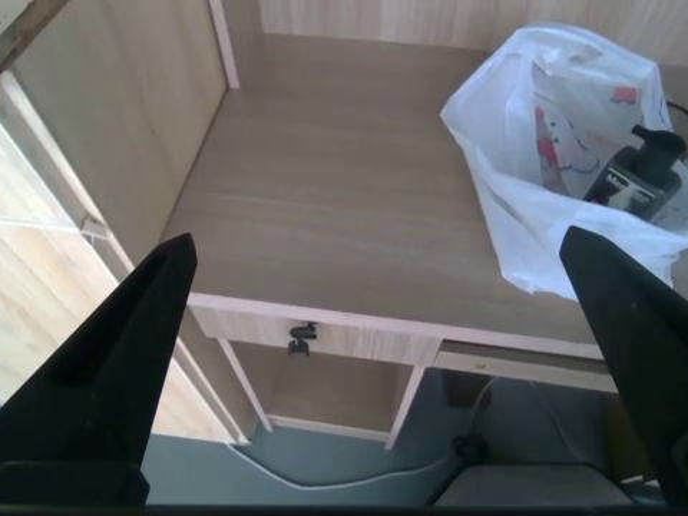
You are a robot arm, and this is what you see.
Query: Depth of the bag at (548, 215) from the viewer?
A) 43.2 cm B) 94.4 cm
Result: A
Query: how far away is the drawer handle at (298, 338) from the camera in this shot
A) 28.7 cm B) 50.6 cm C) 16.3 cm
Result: B
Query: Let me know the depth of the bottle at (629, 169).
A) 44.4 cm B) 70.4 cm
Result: A
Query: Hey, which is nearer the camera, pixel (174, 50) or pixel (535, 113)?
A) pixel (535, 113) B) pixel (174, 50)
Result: B
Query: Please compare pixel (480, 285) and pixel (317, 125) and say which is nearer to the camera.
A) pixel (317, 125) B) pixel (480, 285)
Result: B
